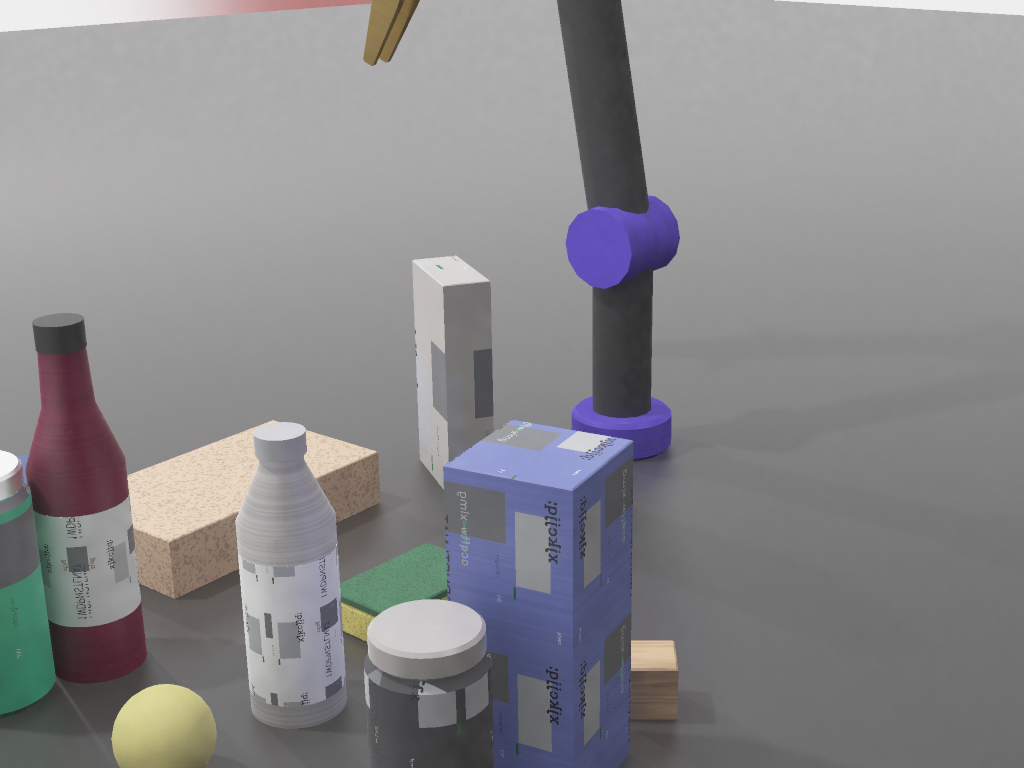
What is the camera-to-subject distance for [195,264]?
1.942 metres

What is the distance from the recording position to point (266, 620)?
0.844 m

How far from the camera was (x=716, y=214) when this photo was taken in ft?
7.158

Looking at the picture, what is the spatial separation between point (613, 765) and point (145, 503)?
437mm

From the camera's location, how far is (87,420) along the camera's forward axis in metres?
0.880

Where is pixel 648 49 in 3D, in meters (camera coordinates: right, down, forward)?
(0.410, -1.005, 4.355)

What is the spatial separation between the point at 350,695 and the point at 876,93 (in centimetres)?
280.0

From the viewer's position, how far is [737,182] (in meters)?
2.411

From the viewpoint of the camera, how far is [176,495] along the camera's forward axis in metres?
1.086

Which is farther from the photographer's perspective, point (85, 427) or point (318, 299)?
point (318, 299)

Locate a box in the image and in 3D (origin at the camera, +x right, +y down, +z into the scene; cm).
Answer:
[548,587], at (1.8, 10.3, 73.4)

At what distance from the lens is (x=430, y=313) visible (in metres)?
1.173

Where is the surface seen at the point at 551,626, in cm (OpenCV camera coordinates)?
(2.0, 12.4, 74.0)

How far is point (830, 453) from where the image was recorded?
1266mm

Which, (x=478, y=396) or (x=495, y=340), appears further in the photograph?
(x=495, y=340)

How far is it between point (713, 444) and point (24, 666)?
64.1 cm

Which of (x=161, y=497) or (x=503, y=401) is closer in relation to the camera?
(x=161, y=497)

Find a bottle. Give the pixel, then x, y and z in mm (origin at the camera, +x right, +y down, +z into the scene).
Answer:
[290,586], at (-128, 117, 835)

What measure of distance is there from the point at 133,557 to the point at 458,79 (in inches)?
117.05
